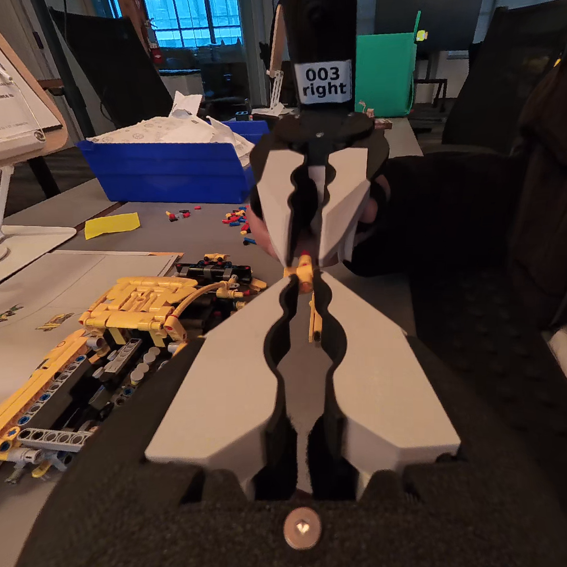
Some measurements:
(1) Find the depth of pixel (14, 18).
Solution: Close to 390.9 cm.
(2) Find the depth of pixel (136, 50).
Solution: Close to 148.8 cm.
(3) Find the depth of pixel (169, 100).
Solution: Close to 160.6 cm.
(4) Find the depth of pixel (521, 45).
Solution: Close to 101.2 cm.
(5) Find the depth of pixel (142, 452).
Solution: Close to 6.5 cm.
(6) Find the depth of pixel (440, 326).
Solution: Close to 26.2 cm.
